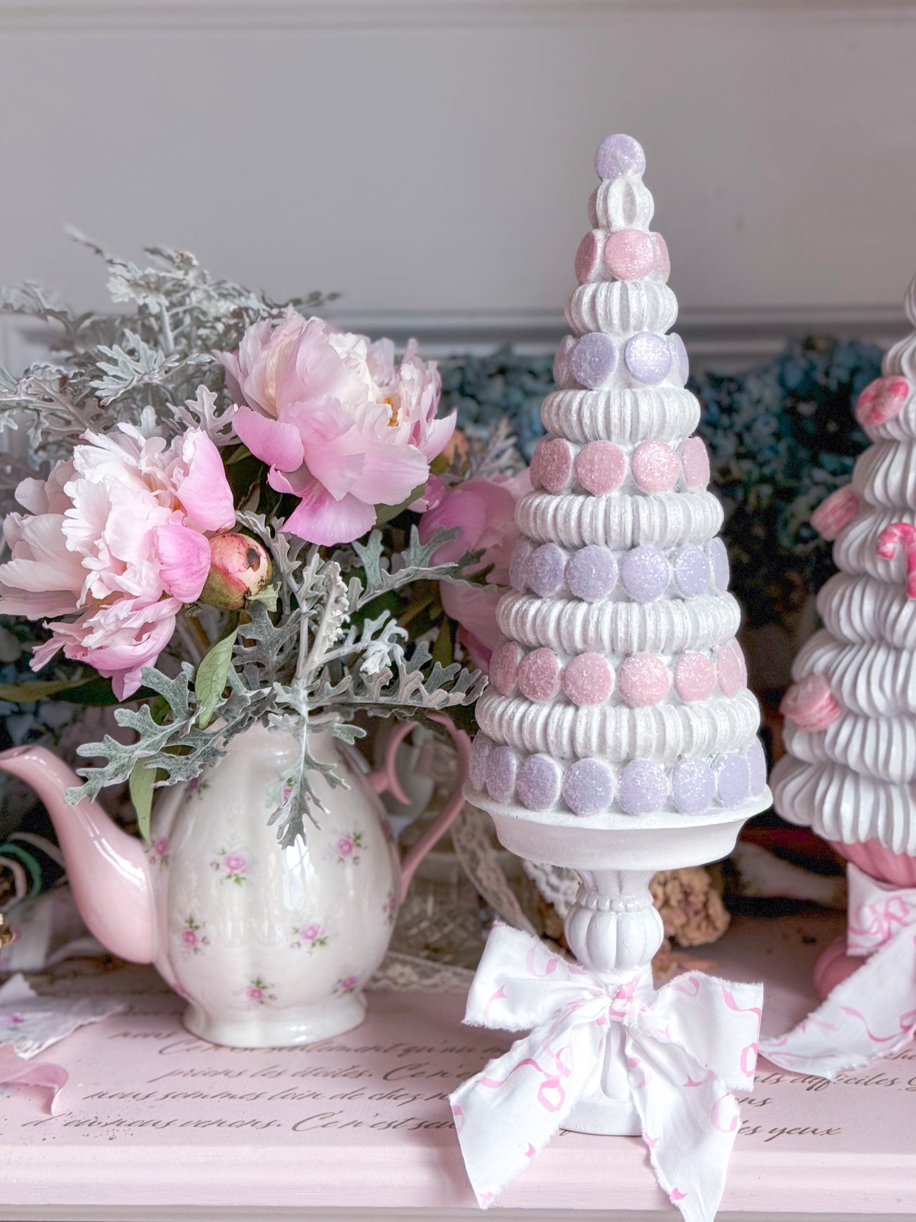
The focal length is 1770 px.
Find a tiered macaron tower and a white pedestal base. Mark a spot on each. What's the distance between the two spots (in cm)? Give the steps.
Tiered macaron tower: at (619, 612), depth: about 73.1 cm
White pedestal base: at (619, 916), depth: about 77.1 cm
Gap in the image plane: about 13.2 cm
Depth gap = 77.1 - 73.1 = 4.0 cm
Distance = sqrt(gap in the image plane^2 + depth gap^2) = sqrt(13.2^2 + 4.0^2) = 13.8 cm
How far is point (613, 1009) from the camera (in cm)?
77.3
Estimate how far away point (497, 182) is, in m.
1.027
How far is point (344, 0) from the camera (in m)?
1.011
